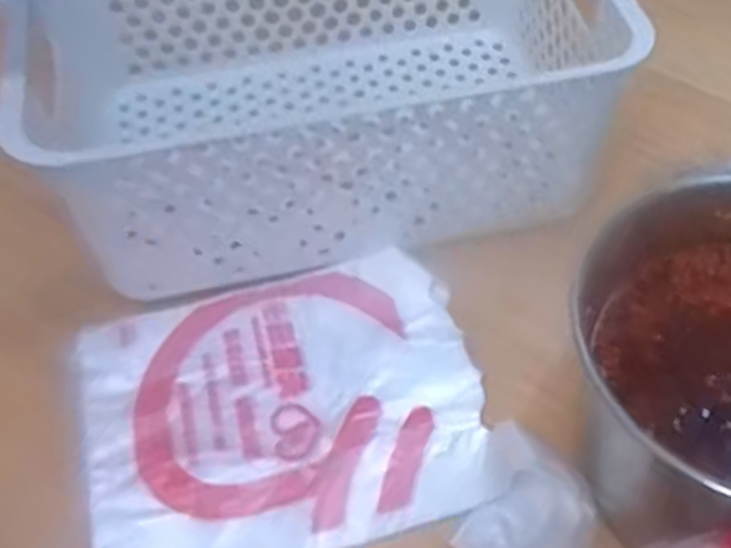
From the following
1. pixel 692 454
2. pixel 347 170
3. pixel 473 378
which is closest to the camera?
pixel 692 454

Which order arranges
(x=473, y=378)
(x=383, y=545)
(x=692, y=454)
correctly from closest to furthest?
1. (x=692, y=454)
2. (x=383, y=545)
3. (x=473, y=378)

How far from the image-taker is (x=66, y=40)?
0.57 metres

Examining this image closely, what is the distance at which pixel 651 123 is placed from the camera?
564mm

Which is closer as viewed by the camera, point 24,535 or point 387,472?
point 387,472

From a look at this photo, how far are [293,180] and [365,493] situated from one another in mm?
210

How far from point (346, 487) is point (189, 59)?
308mm

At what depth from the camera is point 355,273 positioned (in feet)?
1.63

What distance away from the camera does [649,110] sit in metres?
0.57

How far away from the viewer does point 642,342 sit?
400 mm

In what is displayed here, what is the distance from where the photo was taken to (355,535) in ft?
1.37

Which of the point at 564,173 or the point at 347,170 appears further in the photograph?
the point at 347,170

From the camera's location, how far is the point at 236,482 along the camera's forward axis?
43.4cm

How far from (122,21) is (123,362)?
220mm

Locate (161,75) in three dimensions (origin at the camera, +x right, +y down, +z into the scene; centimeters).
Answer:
(-12.8, -12.6, 60.7)

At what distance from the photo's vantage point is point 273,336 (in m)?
0.48

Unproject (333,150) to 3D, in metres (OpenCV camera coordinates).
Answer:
(-0.019, -0.075, 0.571)

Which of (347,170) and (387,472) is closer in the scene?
(387,472)

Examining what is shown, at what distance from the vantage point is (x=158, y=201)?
471 mm

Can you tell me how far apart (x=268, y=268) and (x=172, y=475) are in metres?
0.12

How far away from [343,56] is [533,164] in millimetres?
195

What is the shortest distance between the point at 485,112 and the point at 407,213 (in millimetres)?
91

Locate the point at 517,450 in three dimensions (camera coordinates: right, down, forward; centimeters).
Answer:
(6.9, 7.9, 42.4)
